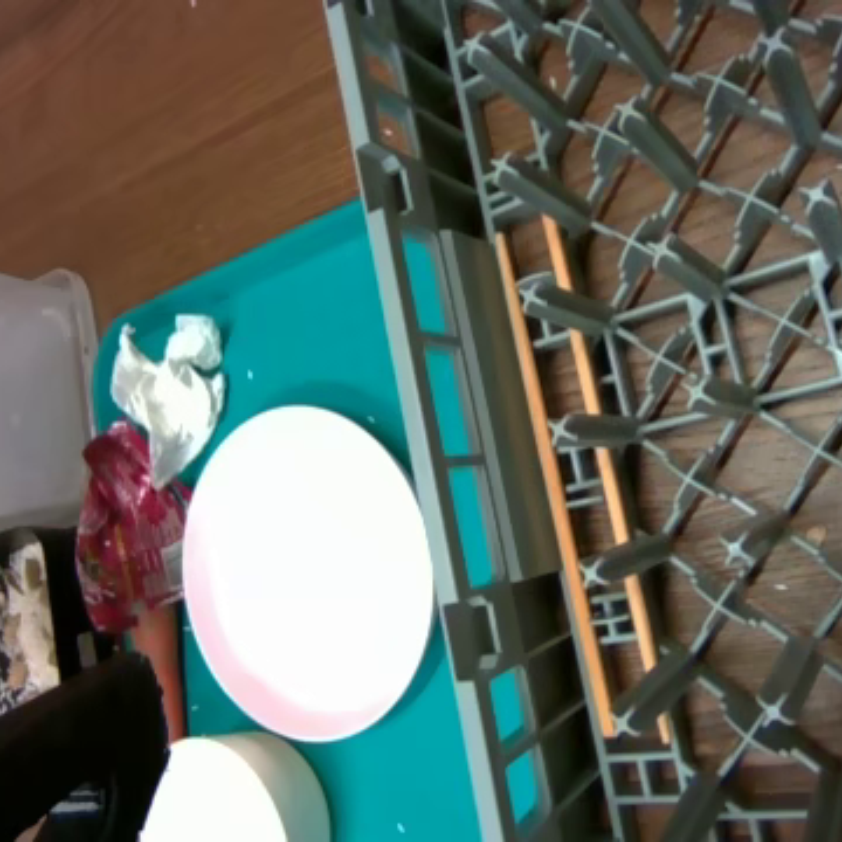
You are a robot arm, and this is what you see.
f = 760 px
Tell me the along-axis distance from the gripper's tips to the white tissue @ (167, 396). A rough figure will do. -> Approx. 36 cm
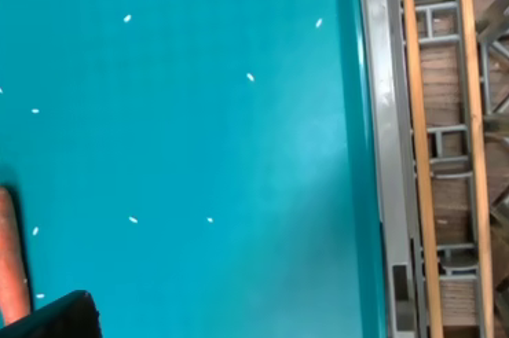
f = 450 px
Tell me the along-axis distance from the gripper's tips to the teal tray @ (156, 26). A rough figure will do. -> Approx. 24 cm
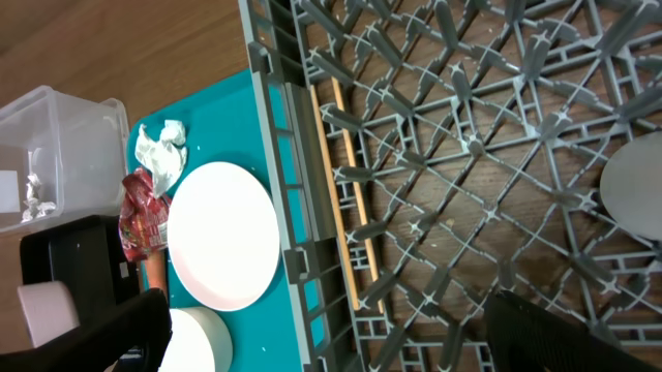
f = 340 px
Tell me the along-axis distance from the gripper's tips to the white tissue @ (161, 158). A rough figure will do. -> Approx. 36 cm
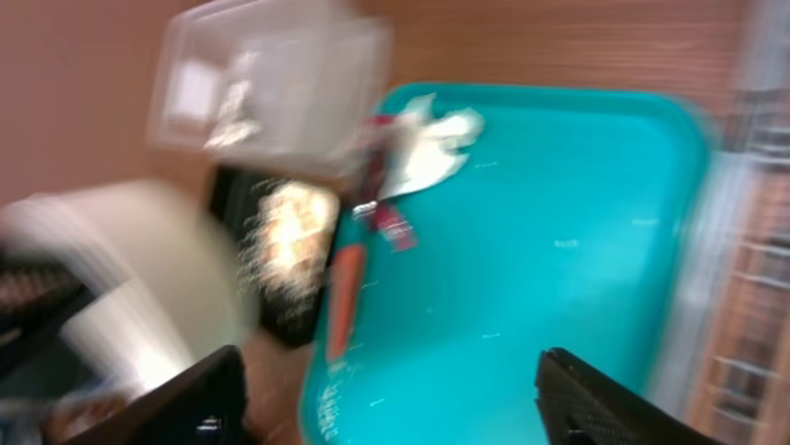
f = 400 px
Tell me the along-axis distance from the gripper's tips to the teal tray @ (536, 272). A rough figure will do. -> Approx. 21 cm
